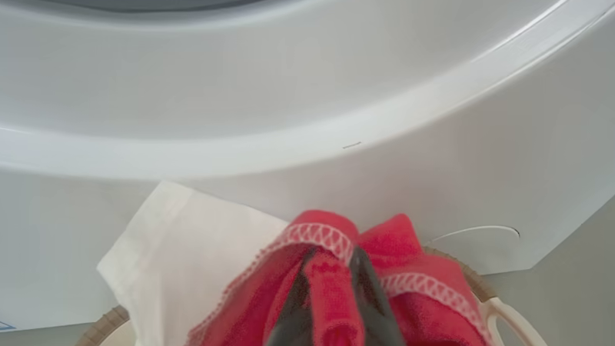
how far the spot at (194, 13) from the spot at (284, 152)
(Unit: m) about 0.080 m
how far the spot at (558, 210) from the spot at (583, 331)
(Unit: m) about 0.218 m
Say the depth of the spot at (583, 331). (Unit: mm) about 359 mm
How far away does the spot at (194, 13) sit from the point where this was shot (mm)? about 177 mm
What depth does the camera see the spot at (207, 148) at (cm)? about 21.8 cm
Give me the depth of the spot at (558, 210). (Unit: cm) about 25.0 cm
